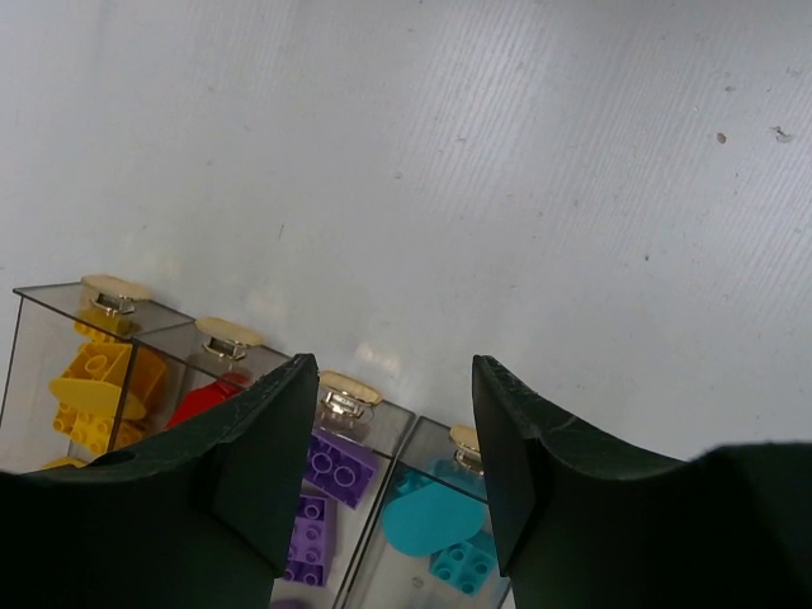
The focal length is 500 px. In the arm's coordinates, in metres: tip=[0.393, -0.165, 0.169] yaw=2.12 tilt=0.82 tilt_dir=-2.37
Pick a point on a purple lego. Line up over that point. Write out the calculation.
Purple lego: pixel (311, 548)
Going straight down, the gripper lands at: (458, 313)
Error right in the picture ≈ -0.091 m
Error up in the picture ≈ -0.151 m
Picture right, in the arm's axes = (cos(yaw), sin(yaw)) = (cos(2.12), sin(2.12)) = (-0.522, 0.853)
Picture up, in the arm's axes = (-sin(yaw), cos(yaw)) = (-0.853, -0.522)
Move = error right × picture right + error up × picture up = -0.091 × (-0.522, 0.853) + (-0.151) × (-0.853, -0.522) = (0.176, 0.001) m
New position = tip + move = (0.393, -0.165) + (0.176, 0.001) = (0.569, -0.164) m
Length of the move = √(0.176² + 0.001²) = 0.176 m
Lined up before the move (within 0.02 m)? 0.176 ≥ 0.02, so no
